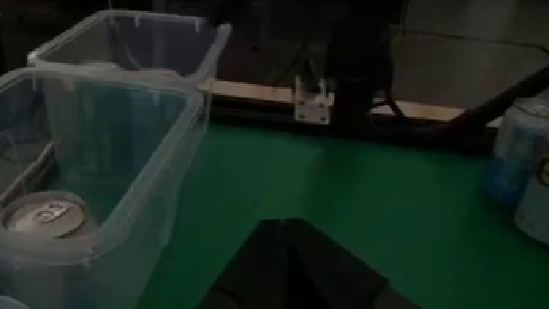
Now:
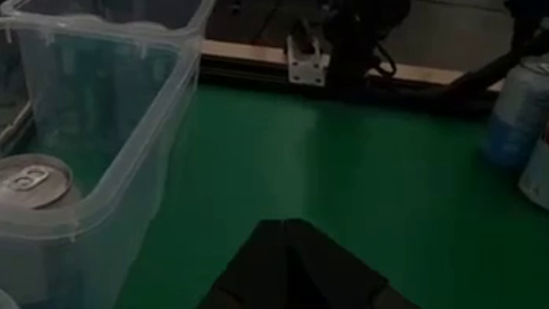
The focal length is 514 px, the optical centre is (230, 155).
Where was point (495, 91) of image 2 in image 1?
[495, 128]
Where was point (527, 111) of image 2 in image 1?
[516, 149]
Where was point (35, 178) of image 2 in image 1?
[55, 211]
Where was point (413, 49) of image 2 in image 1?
[431, 83]
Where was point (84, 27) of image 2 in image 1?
[103, 75]
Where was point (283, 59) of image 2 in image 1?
[291, 98]
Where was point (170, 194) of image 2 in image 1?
[179, 227]
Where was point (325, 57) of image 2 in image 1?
[330, 96]
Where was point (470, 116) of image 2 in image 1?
[470, 153]
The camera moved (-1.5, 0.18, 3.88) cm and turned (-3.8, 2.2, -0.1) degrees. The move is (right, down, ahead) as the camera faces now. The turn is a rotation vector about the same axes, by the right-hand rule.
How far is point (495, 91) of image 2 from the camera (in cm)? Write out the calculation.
In image 1: (495, 128)
Lens distortion: small
With the camera's turn undone = (495, 128) rotated by (3.8, -2.2, 0.1) degrees = (472, 95)
Disparity in x = 472 - 495 = -23 px
Pixels from centre = 472 - 230 = 242 px
Depth = (focal length * move right - pixels from centre * move ahead) / disparity = (514 * (-1.5) - 242 * 3.88) / (-23) = (-771 - 938.96) / (-23) = -1709.96 / (-23) = 74.3 cm
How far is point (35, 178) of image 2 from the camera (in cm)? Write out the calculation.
In image 1: (55, 211)
Lens distortion: small
With the camera's turn undone = (55, 211) rotated by (3.8, -2.2, 0.1) degrees = (34, 177)
Disparity in x = 34 - 35 = -1 px, too small to triangulate
Depth ~ 30.2 cm
